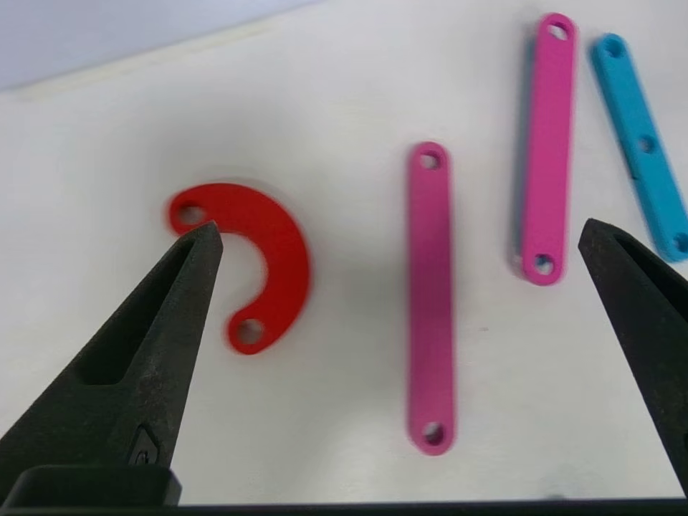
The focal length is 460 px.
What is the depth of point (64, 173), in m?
0.176
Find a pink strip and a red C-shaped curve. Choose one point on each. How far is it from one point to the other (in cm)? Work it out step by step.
Pink strip: pixel (430, 287), depth ≈ 19.0 cm
Red C-shaped curve: pixel (266, 250), depth ≈ 18.3 cm
Gap across the image ≈ 6.7 cm
Depth gap = 19.0 - 18.3 = 0.7 cm
Total distance = sqrt(gap across the image^2 + depth gap^2) = sqrt(6.7^2 + 0.7^2) = 6.7 cm
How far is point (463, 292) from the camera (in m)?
0.199
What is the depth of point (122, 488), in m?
0.058
